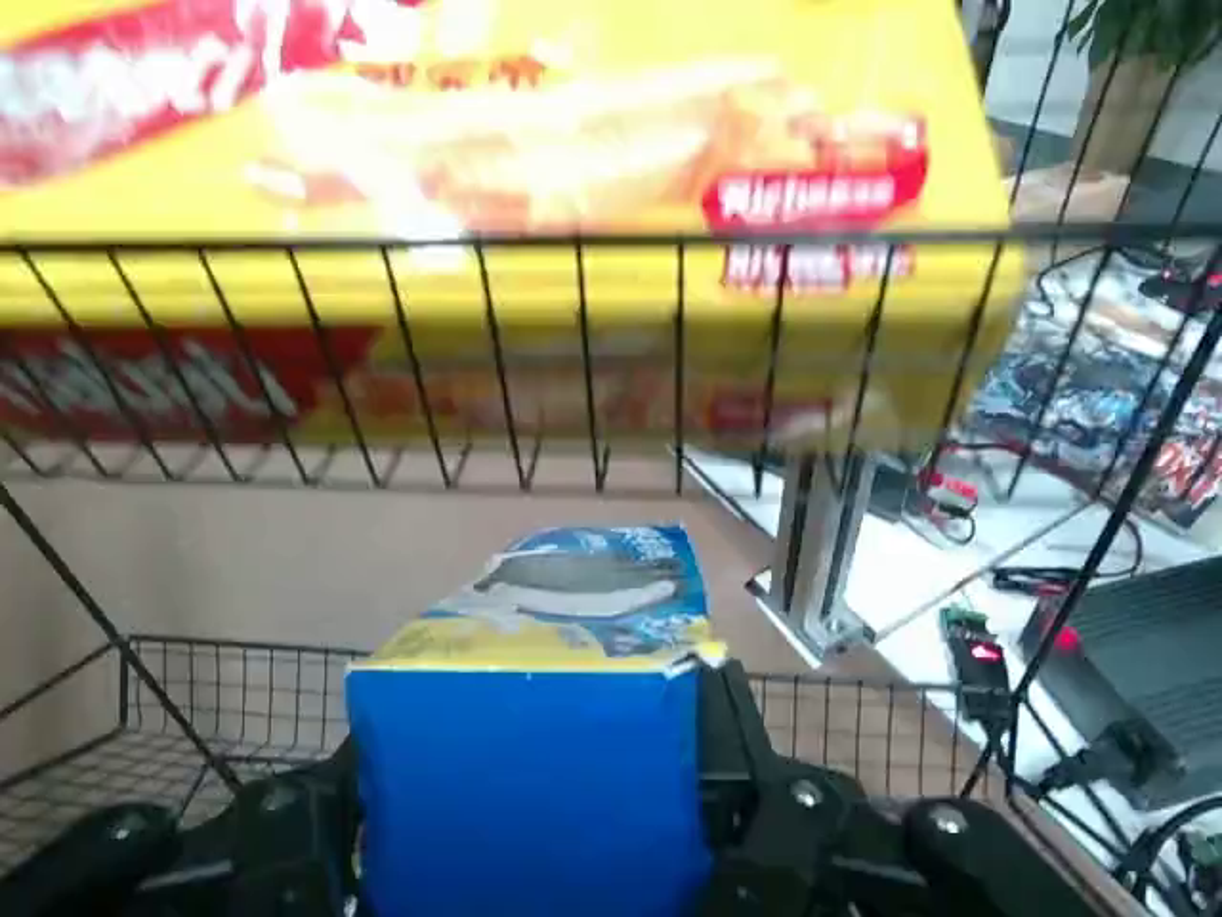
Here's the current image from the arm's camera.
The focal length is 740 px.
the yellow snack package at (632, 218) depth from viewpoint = 10.7 cm.
